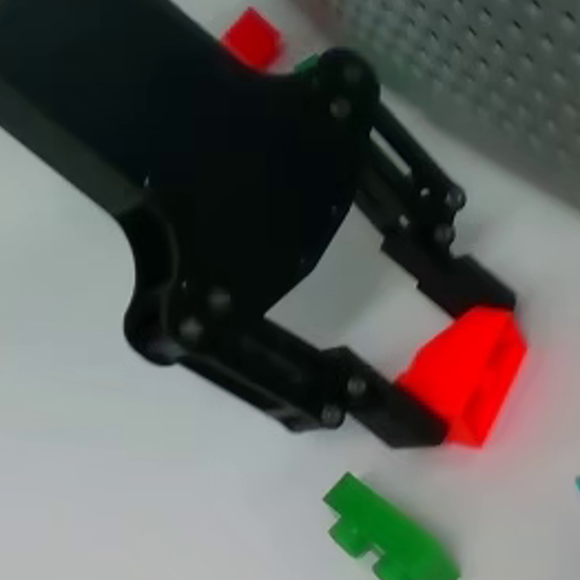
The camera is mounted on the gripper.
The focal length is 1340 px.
### Does the small red block @ (461, 375) measure under 5cm across? (yes/no)
yes

### Must the small red block @ (461, 375) go left or right to be in the horizontal centre of the picture?
left

